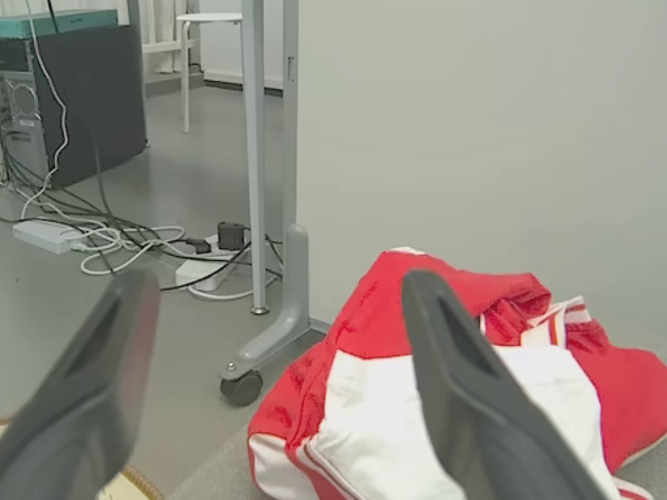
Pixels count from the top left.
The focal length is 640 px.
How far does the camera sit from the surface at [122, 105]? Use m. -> around 2.070 m
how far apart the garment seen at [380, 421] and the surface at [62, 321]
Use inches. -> around 44.4 in
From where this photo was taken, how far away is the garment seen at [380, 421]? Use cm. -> around 30.1 cm
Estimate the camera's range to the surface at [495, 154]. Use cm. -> around 83.5 cm
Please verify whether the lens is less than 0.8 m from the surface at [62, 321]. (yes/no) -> no
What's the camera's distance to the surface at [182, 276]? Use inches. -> around 55.6 in
